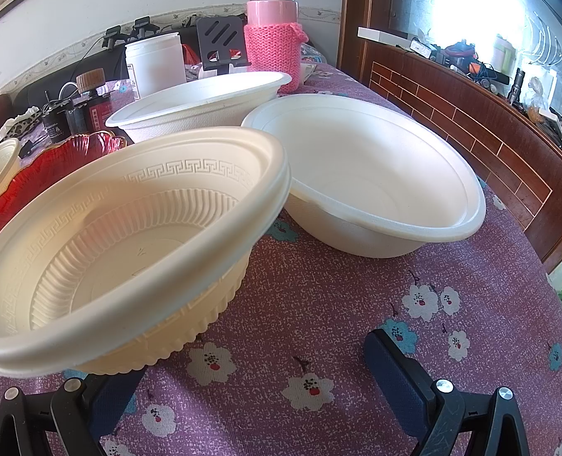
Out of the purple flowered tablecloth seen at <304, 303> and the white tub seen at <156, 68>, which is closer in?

the purple flowered tablecloth

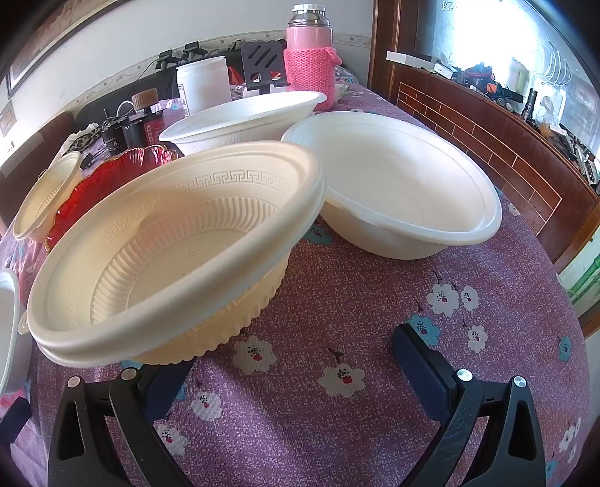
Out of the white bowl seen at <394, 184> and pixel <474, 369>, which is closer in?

pixel <474, 369>

